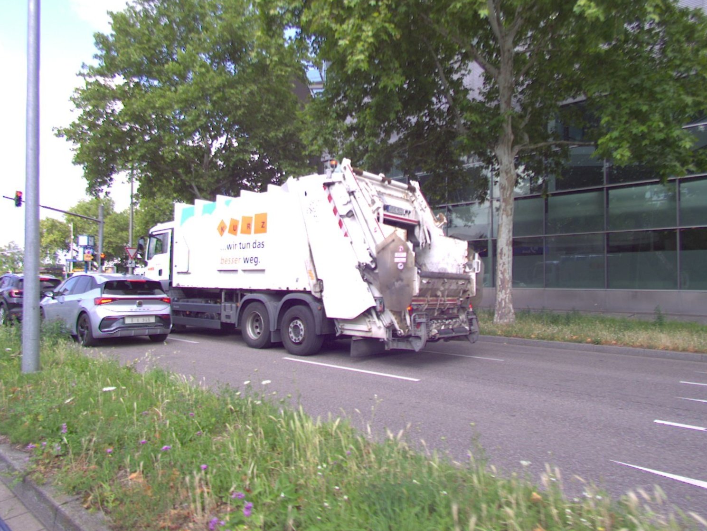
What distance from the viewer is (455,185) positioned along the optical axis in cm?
712

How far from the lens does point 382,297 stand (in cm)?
873

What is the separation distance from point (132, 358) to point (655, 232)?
66.3ft

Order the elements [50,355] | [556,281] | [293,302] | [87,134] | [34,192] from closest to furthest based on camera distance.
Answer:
1. [87,134]
2. [50,355]
3. [556,281]
4. [293,302]
5. [34,192]

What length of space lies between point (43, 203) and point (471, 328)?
2592 centimetres

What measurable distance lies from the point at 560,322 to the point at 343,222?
3.99 m

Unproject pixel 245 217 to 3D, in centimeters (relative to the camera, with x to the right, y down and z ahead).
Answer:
(-241, -105, 1052)

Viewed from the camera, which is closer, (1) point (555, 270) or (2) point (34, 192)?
(1) point (555, 270)

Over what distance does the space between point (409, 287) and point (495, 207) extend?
7.09 feet

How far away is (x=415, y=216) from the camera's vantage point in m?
7.48

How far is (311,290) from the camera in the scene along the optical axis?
9023 mm

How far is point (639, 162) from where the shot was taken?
24.1m

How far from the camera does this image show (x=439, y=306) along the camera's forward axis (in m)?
7.13

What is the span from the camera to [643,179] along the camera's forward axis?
2432 cm

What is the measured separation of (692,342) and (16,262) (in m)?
93.4

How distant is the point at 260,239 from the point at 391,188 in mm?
3582

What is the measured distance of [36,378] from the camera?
535cm

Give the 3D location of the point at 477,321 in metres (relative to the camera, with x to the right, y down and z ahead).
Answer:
(1.80, 0.79, 6.91)

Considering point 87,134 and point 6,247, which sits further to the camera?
point 6,247

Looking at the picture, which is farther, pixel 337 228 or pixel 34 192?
pixel 34 192

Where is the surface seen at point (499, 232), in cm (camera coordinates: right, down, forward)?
(208, -46, 677)

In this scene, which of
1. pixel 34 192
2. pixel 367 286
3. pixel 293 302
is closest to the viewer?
pixel 367 286

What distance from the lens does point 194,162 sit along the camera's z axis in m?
23.8
